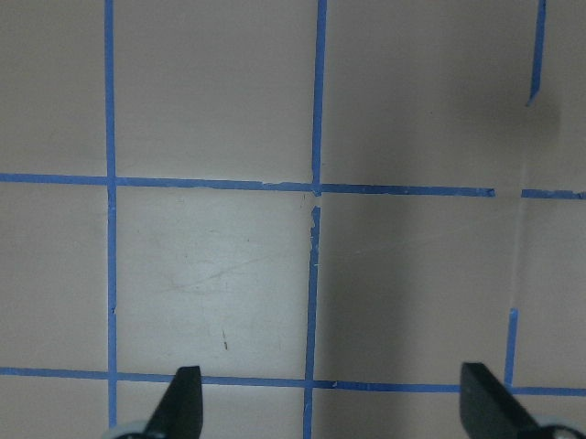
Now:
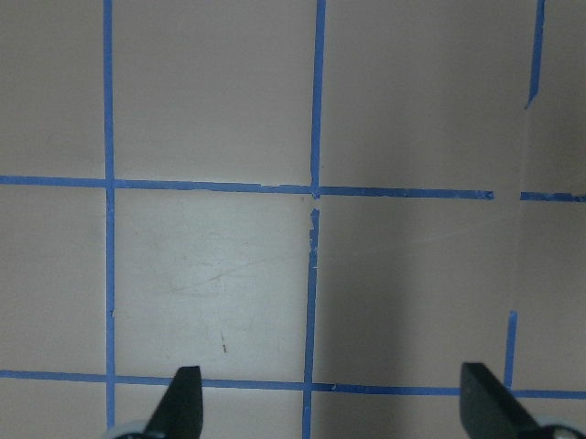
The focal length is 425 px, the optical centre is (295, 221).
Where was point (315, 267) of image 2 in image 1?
[316, 264]
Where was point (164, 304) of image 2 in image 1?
[165, 301]
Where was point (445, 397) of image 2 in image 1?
[446, 394]
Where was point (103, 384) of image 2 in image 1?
[105, 381]
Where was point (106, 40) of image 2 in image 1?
[107, 38]
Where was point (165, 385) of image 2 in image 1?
[167, 383]
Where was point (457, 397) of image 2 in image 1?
[457, 395]
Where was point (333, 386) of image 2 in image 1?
[334, 383]
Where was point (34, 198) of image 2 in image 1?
[35, 196]
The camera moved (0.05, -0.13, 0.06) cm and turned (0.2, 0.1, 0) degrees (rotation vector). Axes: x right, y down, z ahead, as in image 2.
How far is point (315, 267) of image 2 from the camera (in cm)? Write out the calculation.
Match in image 1: (316, 264)
Lens distortion: small
Without the rotation = (316, 264) rotated by (-0.2, -0.1, 0) degrees = (315, 265)
Shift in y = 265 − 267 = -2 px, too small to triangulate
Estimated depth ≈ 50.1 cm
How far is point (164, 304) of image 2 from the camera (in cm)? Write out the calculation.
Match in image 1: (165, 301)
Lens distortion: small
Without the rotation = (165, 301) rotated by (-0.2, -0.1, 0) degrees = (164, 303)
Shift in y = 303 − 304 = -1 px, too small to triangulate
Estimated depth ≈ 50.9 cm
